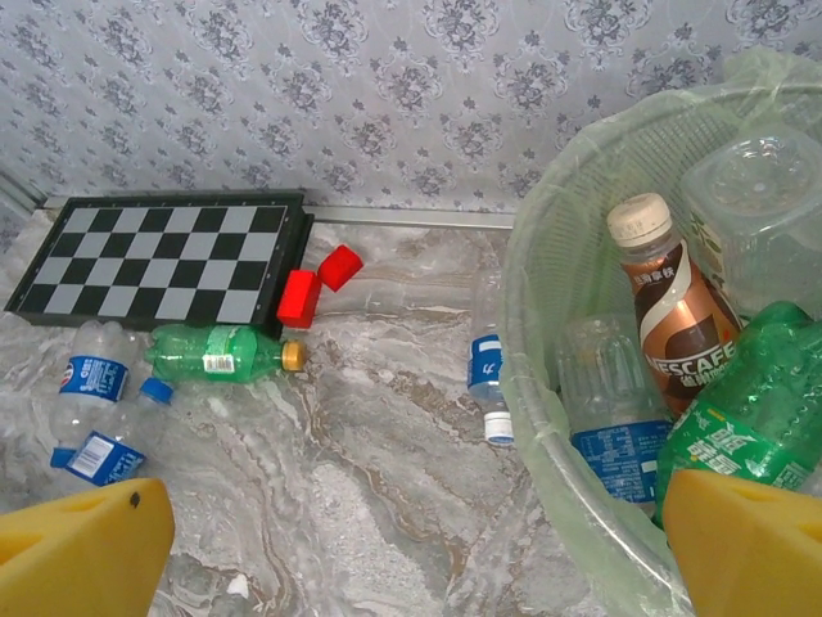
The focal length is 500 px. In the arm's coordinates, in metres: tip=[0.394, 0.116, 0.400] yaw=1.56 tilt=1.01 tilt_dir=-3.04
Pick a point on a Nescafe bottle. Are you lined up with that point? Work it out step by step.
Nescafe bottle: at (674, 321)
Where the gripper would land, going straight down: (500, 593)
Error right in the image ≈ 0.121 m
Error up in the image ≈ 0.126 m
Image right, in the arm's axes = (cos(yaw), sin(yaw)) = (cos(1.56), sin(1.56)) = (0.011, 1.000)
Image up, in the arm's axes = (-sin(yaw), cos(yaw)) = (-1.000, 0.011)
Move = error right * image right + error up * image up = 0.121 * (0.011, 1.000) + 0.126 * (-1.000, 0.011) = (-0.125, 0.122) m
Target = tip + move = (0.394, 0.116) + (-0.125, 0.122) = (0.269, 0.238) m
Length of the move = sqrt((-0.125)^2 + 0.122^2) = 0.175 m
Lined up (within 0.02 m)? 0.175 >= 0.02, so no
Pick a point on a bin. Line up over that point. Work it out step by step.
Bin: at (529, 386)
Where the gripper would land, going straight down: (500, 593)
Error right in the image ≈ 0.028 m
Error up in the image ≈ 0.060 m
Image right, in the arm's axes = (cos(yaw), sin(yaw)) = (cos(1.56), sin(1.56)) = (0.011, 1.000)
Image up, in the arm's axes = (-sin(yaw), cos(yaw)) = (-1.000, 0.011)
Move = error right * image right + error up * image up = 0.028 * (0.011, 1.000) + 0.060 * (-1.000, 0.011) = (-0.060, 0.029) m
Target = tip + move = (0.394, 0.116) + (-0.060, 0.029) = (0.334, 0.145) m
Length of the move = sqrt((-0.060)^2 + 0.029^2) = 0.067 m
Lined up already (within 0.02 m)? 0.067 >= 0.02, so no
